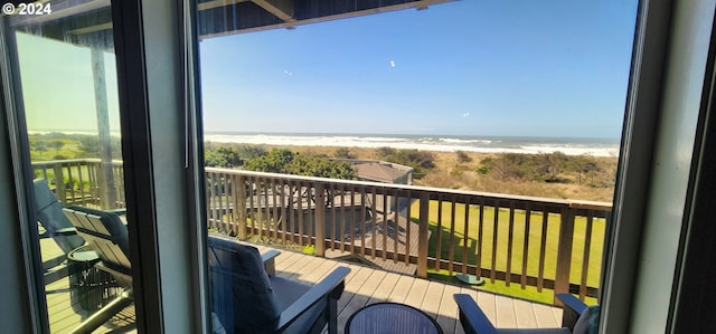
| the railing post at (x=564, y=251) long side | 2.9 ft |
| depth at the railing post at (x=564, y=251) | 11.2 ft |
